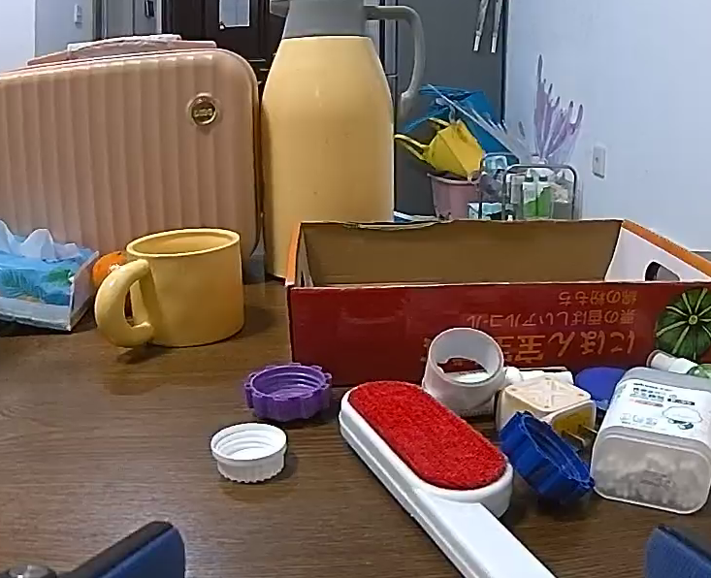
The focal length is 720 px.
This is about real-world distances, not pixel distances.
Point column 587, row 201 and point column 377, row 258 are 1.71 m apart.
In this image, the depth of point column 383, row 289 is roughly 0.47 m.
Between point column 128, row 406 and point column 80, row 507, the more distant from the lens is point column 128, row 406.
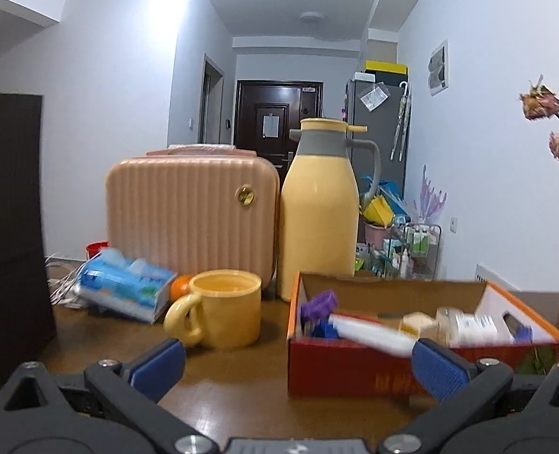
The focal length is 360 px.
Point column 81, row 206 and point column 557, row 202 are 3.34 m apart.
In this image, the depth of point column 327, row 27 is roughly 3.91 m.
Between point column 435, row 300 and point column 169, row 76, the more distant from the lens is point column 169, row 76.
